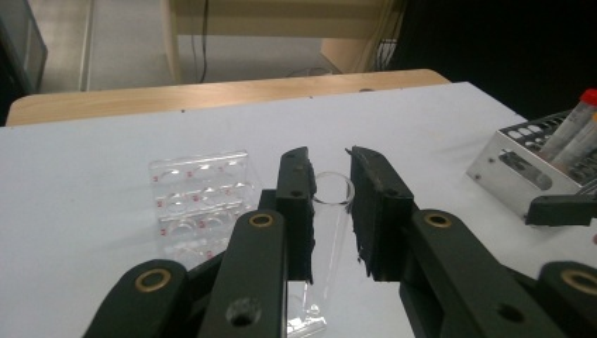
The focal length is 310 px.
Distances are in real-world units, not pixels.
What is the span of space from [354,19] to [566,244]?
63.29 inches

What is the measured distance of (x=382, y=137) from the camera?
448mm

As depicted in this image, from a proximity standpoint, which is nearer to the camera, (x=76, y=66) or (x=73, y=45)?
(x=76, y=66)

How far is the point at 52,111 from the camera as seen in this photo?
395mm

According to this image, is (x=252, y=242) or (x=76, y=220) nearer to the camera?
(x=252, y=242)

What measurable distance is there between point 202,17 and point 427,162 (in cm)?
131.4

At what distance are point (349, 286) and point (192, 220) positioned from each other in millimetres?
148

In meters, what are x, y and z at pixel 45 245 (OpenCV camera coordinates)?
(-0.206, 0.062, 0.248)

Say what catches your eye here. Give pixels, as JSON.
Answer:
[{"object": "upright clear tube", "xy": [330, 211]}]

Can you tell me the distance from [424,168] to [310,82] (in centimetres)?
27.5

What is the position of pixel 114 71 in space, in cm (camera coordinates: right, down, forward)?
(-103.8, -55.5, 171.6)

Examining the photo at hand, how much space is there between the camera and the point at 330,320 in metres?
0.242

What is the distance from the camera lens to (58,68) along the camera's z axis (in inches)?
64.50

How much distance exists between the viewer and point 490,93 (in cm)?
115.4

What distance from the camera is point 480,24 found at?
1161 millimetres

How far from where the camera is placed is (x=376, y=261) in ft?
0.274

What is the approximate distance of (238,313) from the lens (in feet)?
0.160

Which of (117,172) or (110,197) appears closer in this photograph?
(110,197)
